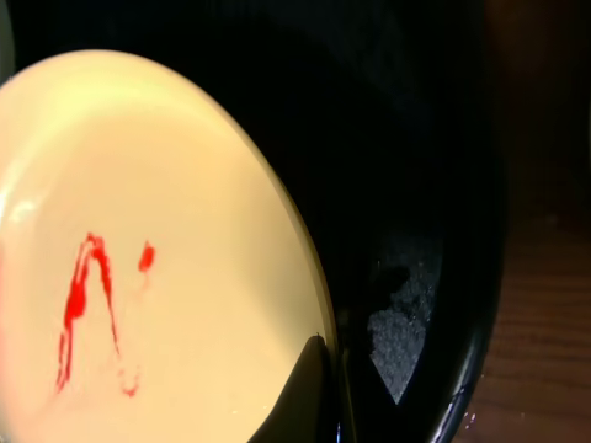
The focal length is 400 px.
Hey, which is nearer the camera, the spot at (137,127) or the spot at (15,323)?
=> spot at (137,127)
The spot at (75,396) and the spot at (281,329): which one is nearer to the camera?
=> spot at (281,329)
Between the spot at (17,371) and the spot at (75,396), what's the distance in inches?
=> 1.3
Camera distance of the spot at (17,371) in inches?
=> 6.5
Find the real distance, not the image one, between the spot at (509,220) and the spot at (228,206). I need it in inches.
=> 3.9
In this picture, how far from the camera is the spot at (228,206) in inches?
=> 4.8
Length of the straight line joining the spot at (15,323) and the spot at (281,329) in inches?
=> 4.7
